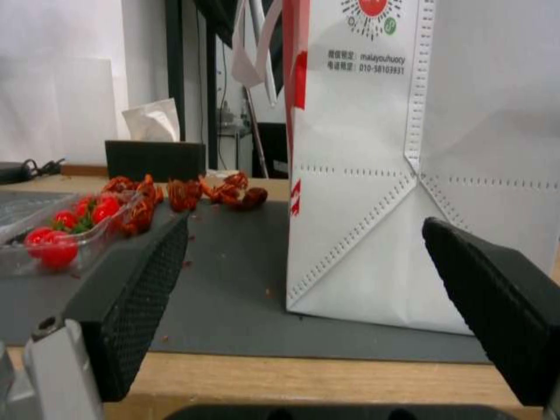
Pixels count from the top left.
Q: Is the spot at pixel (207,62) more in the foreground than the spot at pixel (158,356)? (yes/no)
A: No
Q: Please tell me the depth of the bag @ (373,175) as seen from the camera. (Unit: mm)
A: 224 mm
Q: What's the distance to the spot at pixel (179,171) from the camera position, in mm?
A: 737 mm
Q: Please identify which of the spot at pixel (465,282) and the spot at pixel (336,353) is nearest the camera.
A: The spot at pixel (465,282)
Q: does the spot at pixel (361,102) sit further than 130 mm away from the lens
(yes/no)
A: Yes
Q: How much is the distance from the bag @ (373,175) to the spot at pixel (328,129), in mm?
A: 46 mm
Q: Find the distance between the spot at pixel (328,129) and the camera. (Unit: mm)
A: 222 mm
